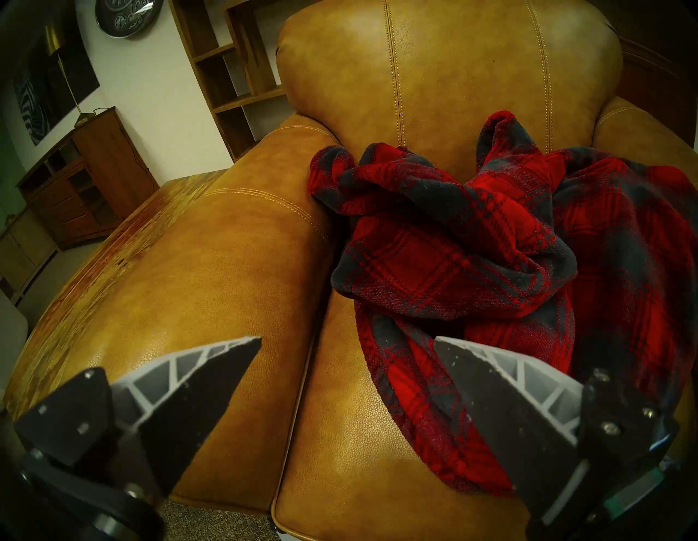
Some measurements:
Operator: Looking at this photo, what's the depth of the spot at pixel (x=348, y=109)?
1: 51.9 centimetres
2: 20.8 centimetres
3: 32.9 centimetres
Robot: 1
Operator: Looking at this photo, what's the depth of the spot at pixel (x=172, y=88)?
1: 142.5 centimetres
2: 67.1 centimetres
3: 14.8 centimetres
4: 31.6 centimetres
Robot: 1
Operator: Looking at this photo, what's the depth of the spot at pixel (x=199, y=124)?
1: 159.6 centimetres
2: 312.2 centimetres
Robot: 1
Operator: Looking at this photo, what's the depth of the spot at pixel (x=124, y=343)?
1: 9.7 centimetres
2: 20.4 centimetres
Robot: 2
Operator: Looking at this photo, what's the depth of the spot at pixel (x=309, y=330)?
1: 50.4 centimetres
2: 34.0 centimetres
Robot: 2
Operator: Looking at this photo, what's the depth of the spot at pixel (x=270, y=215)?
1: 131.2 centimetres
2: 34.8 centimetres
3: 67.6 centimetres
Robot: 2
